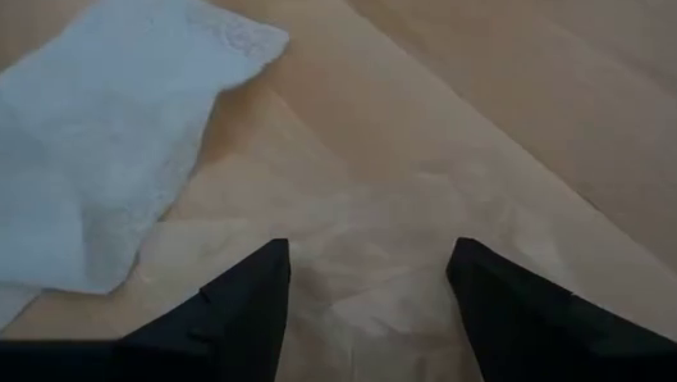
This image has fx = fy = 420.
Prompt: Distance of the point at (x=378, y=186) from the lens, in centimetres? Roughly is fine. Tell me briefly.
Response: Somewhere near 12 cm.

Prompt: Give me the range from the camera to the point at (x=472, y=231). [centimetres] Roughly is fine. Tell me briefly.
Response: Somewhere near 11 cm.

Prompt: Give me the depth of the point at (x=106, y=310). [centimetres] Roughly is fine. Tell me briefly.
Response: Roughly 12 cm.

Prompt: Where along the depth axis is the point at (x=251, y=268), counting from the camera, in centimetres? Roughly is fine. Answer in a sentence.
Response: That's 9 cm.

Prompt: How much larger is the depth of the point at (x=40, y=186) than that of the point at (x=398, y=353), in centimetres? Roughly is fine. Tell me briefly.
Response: 3 cm farther.

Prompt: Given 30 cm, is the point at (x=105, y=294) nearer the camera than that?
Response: yes

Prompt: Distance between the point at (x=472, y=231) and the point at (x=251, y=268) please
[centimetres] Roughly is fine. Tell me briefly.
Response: Just about 6 cm.

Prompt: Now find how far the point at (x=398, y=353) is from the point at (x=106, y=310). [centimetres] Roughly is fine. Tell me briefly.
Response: Around 8 cm, point to point.

